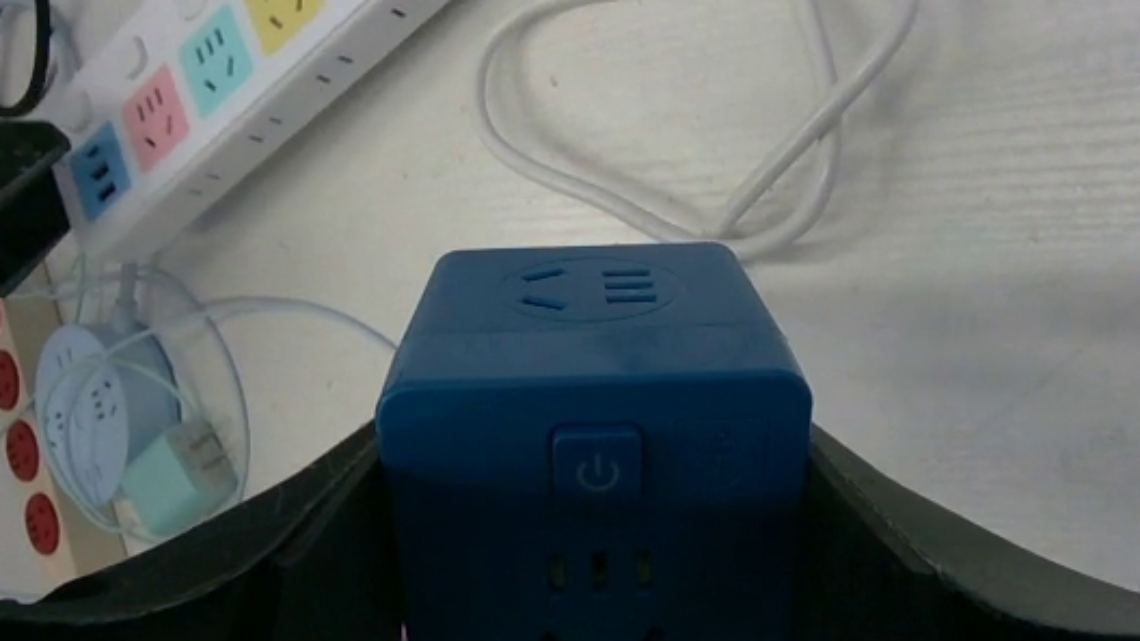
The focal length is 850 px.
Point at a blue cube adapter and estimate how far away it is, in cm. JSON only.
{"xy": [596, 406], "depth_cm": 11.0}
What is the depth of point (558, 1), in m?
0.298
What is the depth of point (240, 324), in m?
0.415
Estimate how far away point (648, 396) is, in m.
0.110
